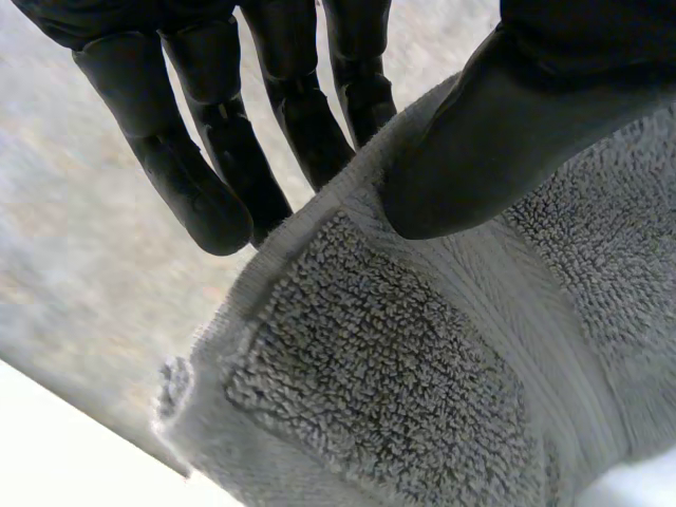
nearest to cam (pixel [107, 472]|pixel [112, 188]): pixel [107, 472]
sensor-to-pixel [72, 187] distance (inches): 23.2
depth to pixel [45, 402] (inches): 22.5
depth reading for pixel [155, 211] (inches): 24.7
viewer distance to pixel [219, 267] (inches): 26.1
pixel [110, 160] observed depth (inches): 23.7
